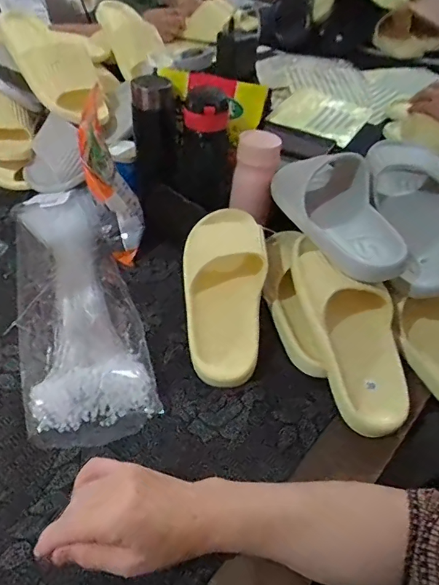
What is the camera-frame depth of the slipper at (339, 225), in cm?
55.3
